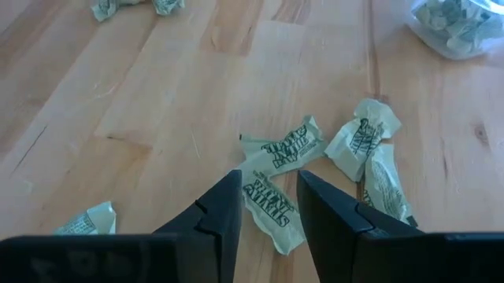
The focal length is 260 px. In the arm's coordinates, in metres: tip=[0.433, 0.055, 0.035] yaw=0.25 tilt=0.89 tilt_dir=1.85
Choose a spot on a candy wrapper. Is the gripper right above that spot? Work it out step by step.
Candy wrapper: at (375, 124)
Where the gripper would land: (271, 207)
Gap right in the picture ≈ 0.070 m
Gap up in the picture ≈ 0.054 m
Picture right, in the arm's axes = (cos(yaw), sin(yaw)) = (cos(0.25), sin(0.25)) = (0.969, 0.247)
Picture up, in the arm's axes = (-sin(yaw), cos(yaw)) = (-0.247, 0.969)
Move = gap right × picture right + gap up × picture up = 0.070 × (0.969, 0.247) + 0.054 × (-0.247, 0.969) = (0.054, 0.070) m
Target = tip + move = (0.433, 0.055) + (0.054, 0.070) = (0.487, 0.125) m
Distance to move = √(0.054² + 0.070²) = 0.088 m
Lined up (within 0.02 m)? 0.088 ≥ 0.02, so no
